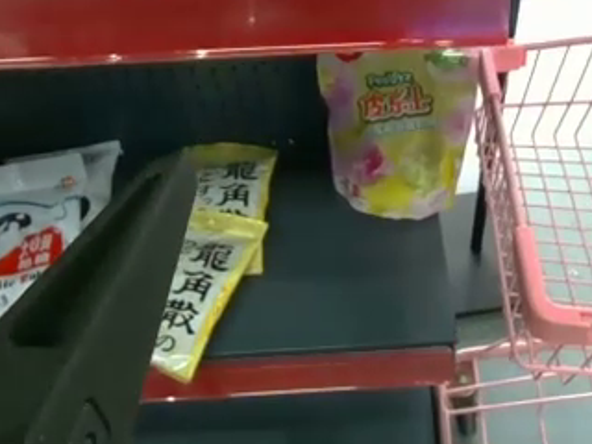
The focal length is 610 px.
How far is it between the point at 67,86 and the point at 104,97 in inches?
1.65

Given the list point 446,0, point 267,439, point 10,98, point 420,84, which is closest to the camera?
point 446,0

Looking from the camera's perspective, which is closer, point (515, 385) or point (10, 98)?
point (10, 98)

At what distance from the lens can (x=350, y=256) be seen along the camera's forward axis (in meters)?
0.685

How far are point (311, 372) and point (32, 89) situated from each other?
46.4cm

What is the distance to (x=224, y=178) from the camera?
2.448ft

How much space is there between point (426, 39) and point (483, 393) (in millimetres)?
876

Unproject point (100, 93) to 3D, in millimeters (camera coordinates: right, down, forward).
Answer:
(-227, -153, 752)

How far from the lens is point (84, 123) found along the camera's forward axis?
0.787 metres

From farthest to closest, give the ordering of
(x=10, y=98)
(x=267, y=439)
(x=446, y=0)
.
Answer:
1. (x=267, y=439)
2. (x=10, y=98)
3. (x=446, y=0)

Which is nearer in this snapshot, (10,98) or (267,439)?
(10,98)

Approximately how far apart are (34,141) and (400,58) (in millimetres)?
483

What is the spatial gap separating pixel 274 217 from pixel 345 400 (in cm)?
40.2

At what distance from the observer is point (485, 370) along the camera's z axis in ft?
3.546

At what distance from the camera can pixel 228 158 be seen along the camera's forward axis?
77.0cm

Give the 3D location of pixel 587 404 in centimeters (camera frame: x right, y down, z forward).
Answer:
(49.8, 31.3, 100.2)

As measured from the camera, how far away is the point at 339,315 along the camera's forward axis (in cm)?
64.3

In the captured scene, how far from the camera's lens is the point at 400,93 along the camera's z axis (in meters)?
0.624

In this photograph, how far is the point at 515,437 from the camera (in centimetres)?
98.7

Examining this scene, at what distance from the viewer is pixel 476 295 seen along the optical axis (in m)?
1.148

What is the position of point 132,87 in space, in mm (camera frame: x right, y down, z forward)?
(-189, -158, 743)

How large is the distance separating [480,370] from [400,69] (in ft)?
2.193

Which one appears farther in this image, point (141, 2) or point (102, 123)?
point (102, 123)
